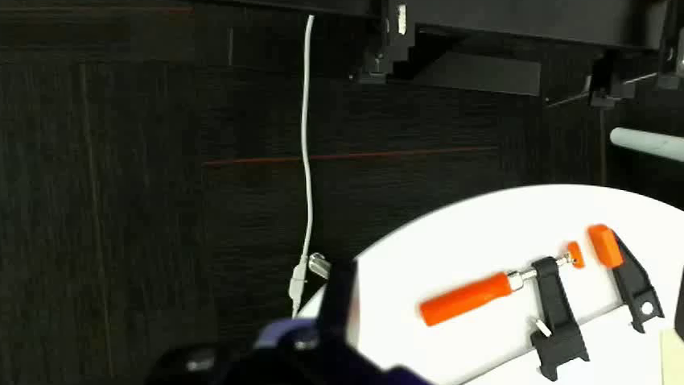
* **real distance the spot at (x=7, y=200) to the spot at (x=352, y=199):** 0.67 metres
* **d(the spot at (x=33, y=22), the spot at (x=39, y=179)):** 0.30 metres
* **nearest to cam (the spot at (x=677, y=42)|the spot at (x=7, y=200)):** the spot at (x=677, y=42)
* **d(the spot at (x=677, y=42), the spot at (x=50, y=368)):** 1.25 metres
* **the spot at (x=352, y=199) z-depth:** 1.29 metres
* **the spot at (x=39, y=179) range from camera:** 1.22 metres
